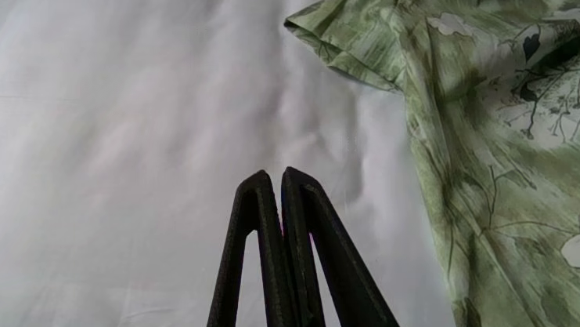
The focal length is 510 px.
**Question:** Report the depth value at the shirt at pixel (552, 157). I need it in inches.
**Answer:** About 15.6 inches.

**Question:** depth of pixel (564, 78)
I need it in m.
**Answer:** About 0.454 metres.

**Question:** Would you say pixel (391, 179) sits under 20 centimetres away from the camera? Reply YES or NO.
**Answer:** NO.

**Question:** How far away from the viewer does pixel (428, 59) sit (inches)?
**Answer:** About 15.9 inches.

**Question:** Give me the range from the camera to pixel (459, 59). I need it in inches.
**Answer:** About 16.3 inches.

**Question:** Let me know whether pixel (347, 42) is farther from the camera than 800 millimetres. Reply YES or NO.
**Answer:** NO.

